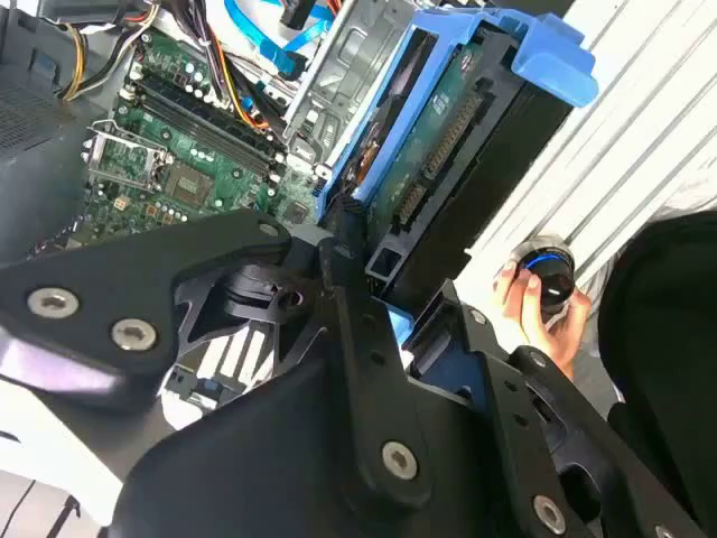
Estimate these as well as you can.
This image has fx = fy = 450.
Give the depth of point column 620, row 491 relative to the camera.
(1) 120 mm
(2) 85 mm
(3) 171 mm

(2) 85 mm

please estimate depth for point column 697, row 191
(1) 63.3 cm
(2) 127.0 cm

(1) 63.3 cm

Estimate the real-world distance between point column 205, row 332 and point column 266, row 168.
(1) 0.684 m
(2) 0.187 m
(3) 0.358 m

(3) 0.358 m

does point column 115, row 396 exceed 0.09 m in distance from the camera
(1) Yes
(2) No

(2) No

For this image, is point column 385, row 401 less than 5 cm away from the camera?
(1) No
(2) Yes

(1) No

